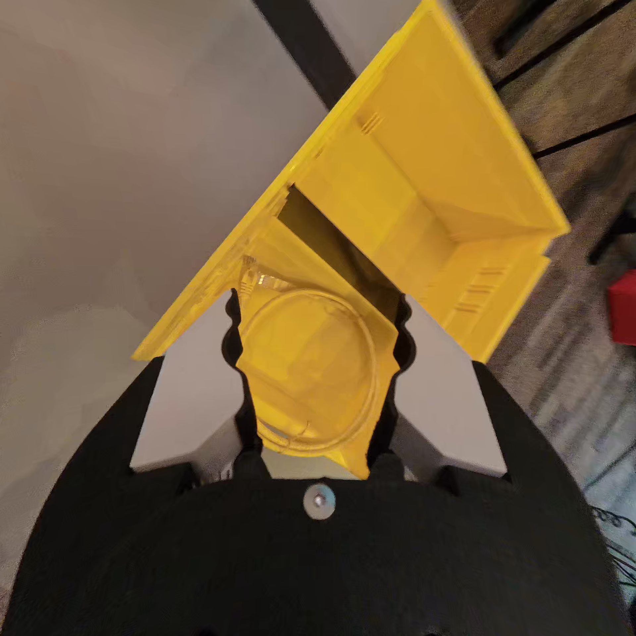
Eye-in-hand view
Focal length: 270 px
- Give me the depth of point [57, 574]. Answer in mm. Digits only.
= 44
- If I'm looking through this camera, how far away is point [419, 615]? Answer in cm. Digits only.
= 3.8
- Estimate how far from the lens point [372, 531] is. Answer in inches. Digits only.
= 1.8
